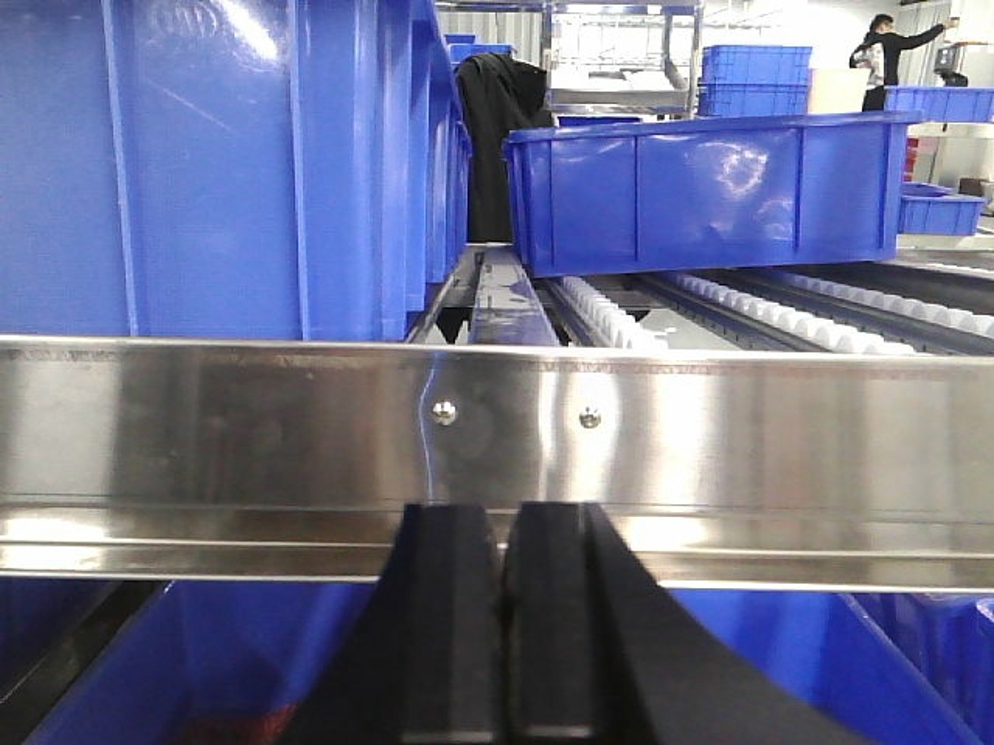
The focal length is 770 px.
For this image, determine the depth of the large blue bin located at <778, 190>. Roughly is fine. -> About 90 cm.
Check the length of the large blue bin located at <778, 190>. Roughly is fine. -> About 44 cm.
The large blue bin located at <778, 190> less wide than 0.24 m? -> Yes.
